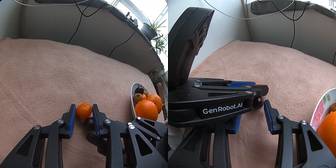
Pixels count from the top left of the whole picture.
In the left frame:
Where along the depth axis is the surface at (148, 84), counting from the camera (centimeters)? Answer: 35.7 centimeters.
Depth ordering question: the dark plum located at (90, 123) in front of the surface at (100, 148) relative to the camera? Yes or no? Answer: No.
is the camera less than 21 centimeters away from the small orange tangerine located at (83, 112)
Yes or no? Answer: Yes.
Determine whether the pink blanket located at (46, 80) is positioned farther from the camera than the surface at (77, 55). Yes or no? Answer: No.
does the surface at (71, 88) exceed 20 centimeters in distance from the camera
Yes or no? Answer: No.
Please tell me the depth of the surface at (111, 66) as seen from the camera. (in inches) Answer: 9.6 inches.
